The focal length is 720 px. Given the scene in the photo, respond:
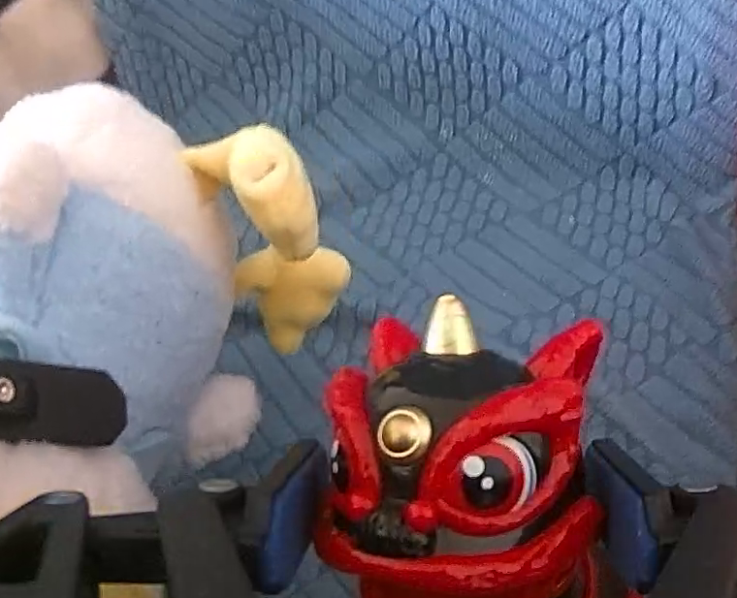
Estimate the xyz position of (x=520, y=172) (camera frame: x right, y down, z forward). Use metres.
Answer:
(0.069, -0.059, 0.322)

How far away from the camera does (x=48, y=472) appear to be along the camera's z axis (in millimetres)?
158

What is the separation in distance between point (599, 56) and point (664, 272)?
3.78 inches

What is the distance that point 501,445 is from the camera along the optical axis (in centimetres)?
10.8

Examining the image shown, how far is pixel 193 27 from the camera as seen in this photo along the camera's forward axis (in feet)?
1.120

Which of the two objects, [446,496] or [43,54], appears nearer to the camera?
[446,496]

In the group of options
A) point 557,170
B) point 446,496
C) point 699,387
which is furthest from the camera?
point 557,170

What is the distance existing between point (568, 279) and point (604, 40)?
102 millimetres

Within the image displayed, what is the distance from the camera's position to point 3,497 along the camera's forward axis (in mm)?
149

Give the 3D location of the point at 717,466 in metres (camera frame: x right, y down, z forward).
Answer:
(0.123, 0.061, 0.230)

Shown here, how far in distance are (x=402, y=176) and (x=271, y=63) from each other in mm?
85

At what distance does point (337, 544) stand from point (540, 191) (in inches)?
9.60

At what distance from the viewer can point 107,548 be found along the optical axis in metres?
0.085

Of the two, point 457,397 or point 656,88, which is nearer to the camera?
point 457,397

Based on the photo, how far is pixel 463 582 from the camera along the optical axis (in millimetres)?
103

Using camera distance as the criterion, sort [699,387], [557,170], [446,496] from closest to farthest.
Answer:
1. [446,496]
2. [699,387]
3. [557,170]

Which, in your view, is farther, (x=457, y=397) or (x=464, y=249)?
(x=464, y=249)

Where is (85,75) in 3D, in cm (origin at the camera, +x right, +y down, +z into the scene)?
(-16.4, -12.6, 37.6)

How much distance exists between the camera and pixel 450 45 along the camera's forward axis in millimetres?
291

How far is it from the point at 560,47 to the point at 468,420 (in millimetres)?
215

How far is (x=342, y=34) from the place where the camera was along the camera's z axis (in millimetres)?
308

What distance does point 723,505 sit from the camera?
0.273 feet

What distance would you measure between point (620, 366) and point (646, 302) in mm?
34
